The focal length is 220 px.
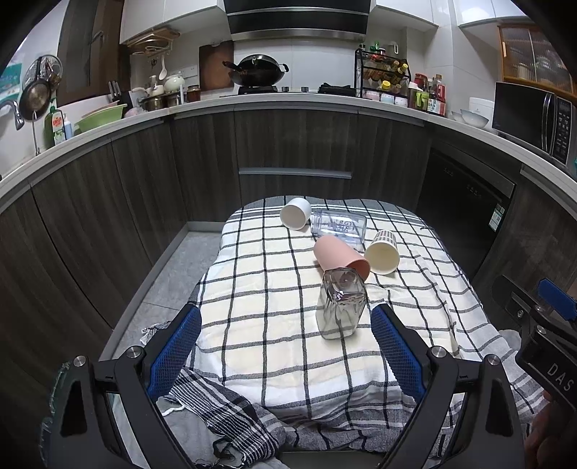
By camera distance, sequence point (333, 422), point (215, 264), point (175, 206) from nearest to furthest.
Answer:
1. point (333, 422)
2. point (215, 264)
3. point (175, 206)

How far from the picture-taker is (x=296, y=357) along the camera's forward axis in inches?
11.41

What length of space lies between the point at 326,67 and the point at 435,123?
35.00 inches

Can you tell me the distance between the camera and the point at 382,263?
1.384 ft

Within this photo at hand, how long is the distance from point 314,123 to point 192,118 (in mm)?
634

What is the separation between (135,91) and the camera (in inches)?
40.63

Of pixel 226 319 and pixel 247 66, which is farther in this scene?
pixel 247 66

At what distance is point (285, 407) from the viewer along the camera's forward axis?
0.23 m

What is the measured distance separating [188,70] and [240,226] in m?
1.56

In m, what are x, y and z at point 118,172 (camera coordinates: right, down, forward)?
(-0.691, -0.301, 0.687)

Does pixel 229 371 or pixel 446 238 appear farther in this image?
pixel 446 238

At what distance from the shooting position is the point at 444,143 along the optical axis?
755mm

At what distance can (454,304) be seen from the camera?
1.137ft

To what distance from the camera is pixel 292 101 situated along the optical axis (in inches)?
34.08

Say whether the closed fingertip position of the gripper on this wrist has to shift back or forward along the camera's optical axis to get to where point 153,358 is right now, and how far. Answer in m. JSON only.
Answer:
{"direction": "back", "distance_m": 0.066}

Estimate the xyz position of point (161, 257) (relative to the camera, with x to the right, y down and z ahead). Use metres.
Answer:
(-0.694, 0.068, 1.095)

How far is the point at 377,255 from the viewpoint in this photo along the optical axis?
42.0 centimetres

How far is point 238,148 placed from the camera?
1054 millimetres

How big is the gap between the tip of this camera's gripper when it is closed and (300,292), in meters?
0.27

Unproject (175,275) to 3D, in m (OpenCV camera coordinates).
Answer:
(-0.606, 0.166, 1.104)

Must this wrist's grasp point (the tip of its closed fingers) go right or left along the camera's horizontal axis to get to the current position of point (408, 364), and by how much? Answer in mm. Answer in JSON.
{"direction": "right", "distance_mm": 48}

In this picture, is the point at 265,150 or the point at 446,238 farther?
the point at 265,150

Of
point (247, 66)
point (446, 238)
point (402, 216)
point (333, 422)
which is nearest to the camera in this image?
point (333, 422)

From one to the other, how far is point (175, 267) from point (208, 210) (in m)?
0.40

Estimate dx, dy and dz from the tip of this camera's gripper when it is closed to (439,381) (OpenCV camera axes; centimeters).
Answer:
(5.2, 1.1, -7.9)

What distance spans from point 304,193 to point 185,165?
2.311 ft

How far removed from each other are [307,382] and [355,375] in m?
0.07
